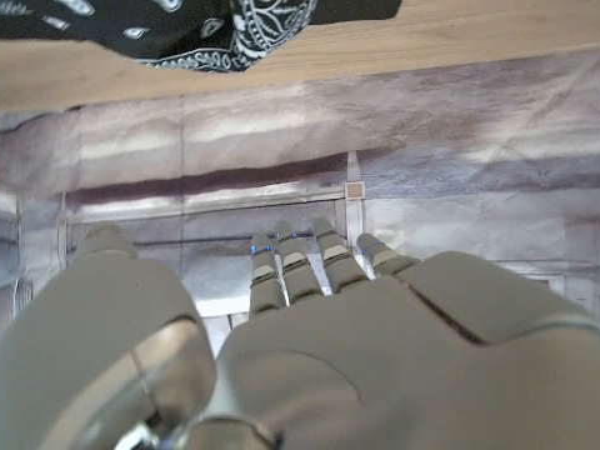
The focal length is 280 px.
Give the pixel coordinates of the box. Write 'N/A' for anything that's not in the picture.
N/A
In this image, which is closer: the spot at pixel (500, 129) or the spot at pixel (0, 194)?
the spot at pixel (500, 129)
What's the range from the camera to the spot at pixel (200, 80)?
46.9cm
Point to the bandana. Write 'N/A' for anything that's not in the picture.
(160, 24)
